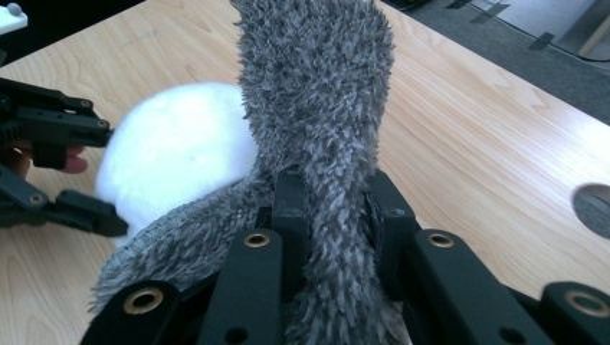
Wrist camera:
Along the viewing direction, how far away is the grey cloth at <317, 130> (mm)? 93 mm, roughly.
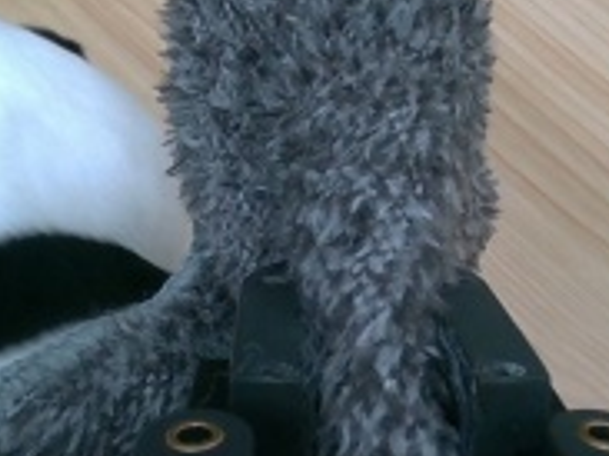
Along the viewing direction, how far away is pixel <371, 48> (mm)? 105 mm, roughly.
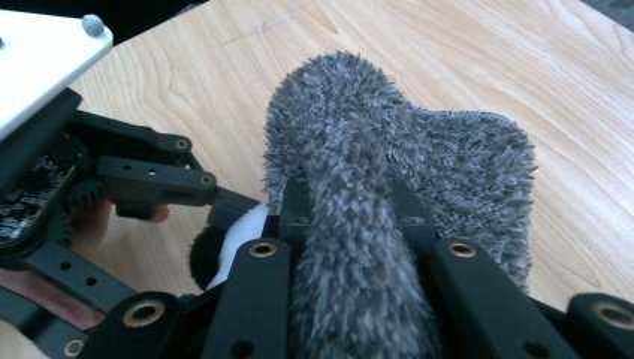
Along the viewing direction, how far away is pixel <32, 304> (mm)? 106 mm, roughly.
